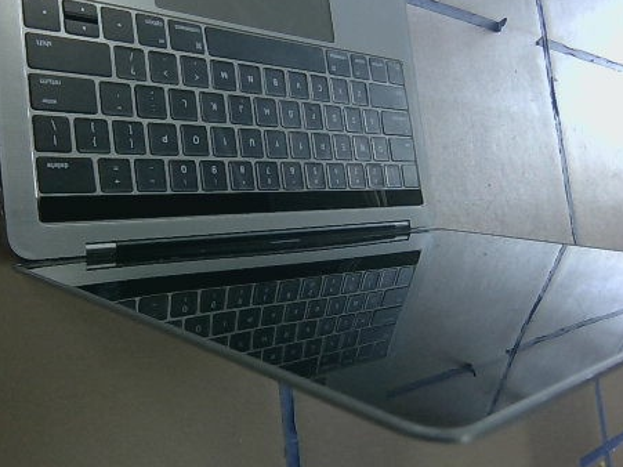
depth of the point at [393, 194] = 43.7 cm
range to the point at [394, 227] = 43.5 cm
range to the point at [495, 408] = 13.0 cm
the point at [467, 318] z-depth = 20.1 cm
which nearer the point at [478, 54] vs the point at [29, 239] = the point at [29, 239]
